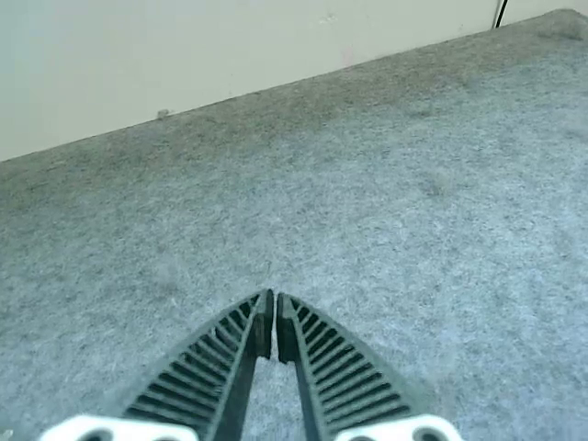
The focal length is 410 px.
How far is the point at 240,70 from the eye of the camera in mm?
415

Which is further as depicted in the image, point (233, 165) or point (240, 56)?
point (240, 56)

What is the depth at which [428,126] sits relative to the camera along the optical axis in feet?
1.14

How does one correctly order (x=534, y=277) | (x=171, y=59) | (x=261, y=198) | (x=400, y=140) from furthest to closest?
(x=171, y=59), (x=400, y=140), (x=261, y=198), (x=534, y=277)

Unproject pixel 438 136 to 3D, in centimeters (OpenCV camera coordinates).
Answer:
(10.8, -6.8, 33.3)

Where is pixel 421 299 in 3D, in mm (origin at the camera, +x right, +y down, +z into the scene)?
(63, 43, 224)

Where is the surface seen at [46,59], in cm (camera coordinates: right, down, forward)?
(-22.0, -13.8, 35.3)

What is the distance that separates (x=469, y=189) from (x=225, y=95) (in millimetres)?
264

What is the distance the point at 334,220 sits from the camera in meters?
0.28

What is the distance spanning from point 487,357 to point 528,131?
0.20m

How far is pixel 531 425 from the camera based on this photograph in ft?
0.57

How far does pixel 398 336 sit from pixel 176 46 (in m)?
0.32

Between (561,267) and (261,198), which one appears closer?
(561,267)

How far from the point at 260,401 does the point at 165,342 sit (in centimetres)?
6.5

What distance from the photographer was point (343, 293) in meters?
0.23

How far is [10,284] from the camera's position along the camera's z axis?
27.4cm

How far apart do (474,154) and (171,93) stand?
0.934 feet

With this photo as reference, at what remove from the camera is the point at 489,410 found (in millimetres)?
179

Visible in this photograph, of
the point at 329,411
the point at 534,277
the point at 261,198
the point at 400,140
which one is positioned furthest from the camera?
the point at 400,140

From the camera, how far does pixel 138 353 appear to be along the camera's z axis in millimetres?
223

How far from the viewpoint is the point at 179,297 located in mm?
247

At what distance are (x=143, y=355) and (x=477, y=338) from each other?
17.2cm
